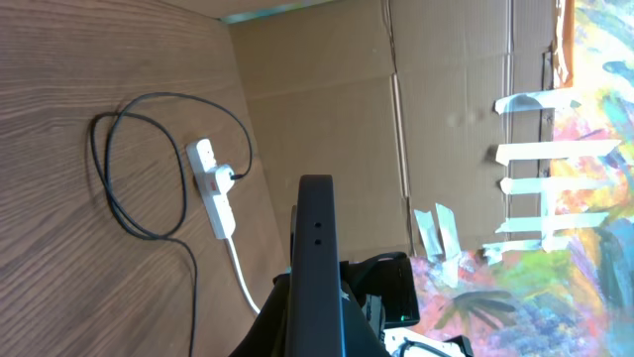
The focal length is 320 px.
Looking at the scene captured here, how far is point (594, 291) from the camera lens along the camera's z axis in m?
1.102

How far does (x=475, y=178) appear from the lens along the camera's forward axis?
990 mm

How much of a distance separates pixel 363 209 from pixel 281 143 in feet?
1.111

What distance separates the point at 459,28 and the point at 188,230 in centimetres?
82.5

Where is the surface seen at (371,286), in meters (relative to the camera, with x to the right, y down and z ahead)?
(0.049, 0.096, 0.290)

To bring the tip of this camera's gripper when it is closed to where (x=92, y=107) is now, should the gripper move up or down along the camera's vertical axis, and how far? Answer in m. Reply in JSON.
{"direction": "up", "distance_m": 0.123}

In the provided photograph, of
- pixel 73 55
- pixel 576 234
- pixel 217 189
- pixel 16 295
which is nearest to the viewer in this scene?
pixel 16 295

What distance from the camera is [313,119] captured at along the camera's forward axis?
965 mm

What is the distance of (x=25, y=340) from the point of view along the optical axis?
29.2cm

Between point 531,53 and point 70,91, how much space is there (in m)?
1.013

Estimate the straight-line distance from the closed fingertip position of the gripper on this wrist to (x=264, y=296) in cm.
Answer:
86.1

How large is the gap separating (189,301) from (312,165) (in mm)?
571

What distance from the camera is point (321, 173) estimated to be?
1.022 meters

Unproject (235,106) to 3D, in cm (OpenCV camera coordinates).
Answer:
(-22.4, -19.5, 87.0)

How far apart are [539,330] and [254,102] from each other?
1.302m

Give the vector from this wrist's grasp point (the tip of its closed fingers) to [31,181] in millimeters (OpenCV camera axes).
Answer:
(-282, -31, 219)

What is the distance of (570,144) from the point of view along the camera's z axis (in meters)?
0.932

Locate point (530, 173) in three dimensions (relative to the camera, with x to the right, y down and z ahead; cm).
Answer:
(64.5, -1.8, 97.0)

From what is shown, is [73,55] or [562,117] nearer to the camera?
[73,55]

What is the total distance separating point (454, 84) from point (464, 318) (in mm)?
852

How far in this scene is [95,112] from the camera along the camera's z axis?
0.404 meters

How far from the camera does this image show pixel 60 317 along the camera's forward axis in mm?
325

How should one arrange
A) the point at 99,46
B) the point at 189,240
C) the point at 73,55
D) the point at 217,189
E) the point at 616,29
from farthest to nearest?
the point at 616,29 > the point at 217,189 > the point at 189,240 > the point at 99,46 > the point at 73,55

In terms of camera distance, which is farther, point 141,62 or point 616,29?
point 616,29

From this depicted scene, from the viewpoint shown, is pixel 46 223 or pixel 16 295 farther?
pixel 46 223

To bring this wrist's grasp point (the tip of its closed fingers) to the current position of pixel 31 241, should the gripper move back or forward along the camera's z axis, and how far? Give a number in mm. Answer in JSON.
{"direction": "forward", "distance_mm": 212}

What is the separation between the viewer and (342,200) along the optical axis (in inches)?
41.36
